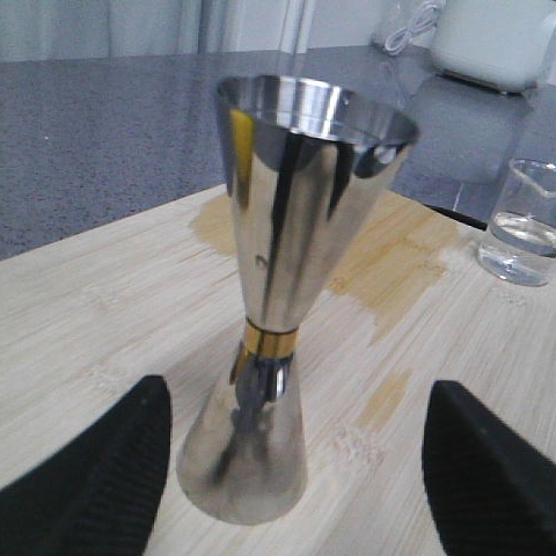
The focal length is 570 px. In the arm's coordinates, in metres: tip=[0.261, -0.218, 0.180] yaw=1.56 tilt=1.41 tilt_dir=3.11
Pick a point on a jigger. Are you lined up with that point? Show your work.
Jigger: at (314, 151)
Where the gripper would land if it went straight down: below the image
Error right in the image ≈ -0.005 m
Error up in the image ≈ 0.023 m
Image right, in the arm's axes = (cos(yaw), sin(yaw)) = (cos(1.56), sin(1.56)) = (0.011, 1.000)
Image up, in the arm's axes = (-sin(yaw), cos(yaw)) = (-1.000, 0.011)
Move = error right × image right + error up × image up = -0.005 × (0.011, 1.000) + 0.023 × (-1.000, 0.011) = (-0.023, -0.005) m
Goal = tip + move = (0.261, -0.218) + (-0.023, -0.005) = (0.238, -0.223) m
Distance to move = √((-0.023)² + (-0.005)²) = 0.024 m
Lined up (within 0.02 m)? 0.024 ≥ 0.02, so no
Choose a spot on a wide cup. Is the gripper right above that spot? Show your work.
Wide cup: at (546, 197)
Where the gripper would land if it went straight down: below the image
Error right in the image ≈ 0.136 m
Error up in the image ≈ 0.196 m
Image right, in the arm's axes = (cos(yaw), sin(yaw)) = (cos(1.56), sin(1.56)) = (0.011, 1.000)
Image up, in the arm's axes = (-sin(yaw), cos(yaw)) = (-1.000, 0.011)
Move = error right × image right + error up × image up = 0.136 × (0.011, 1.000) + 0.196 × (-1.000, 0.011) = (-0.195, 0.138) m
Goal = tip + move = (0.261, -0.218) + (-0.195, 0.138) = (0.066, -0.080) m
Distance to move = √((-0.195)² + 0.138²) = 0.239 m
Lined up (within 0.02 m)? 0.239 ≥ 0.02, so no
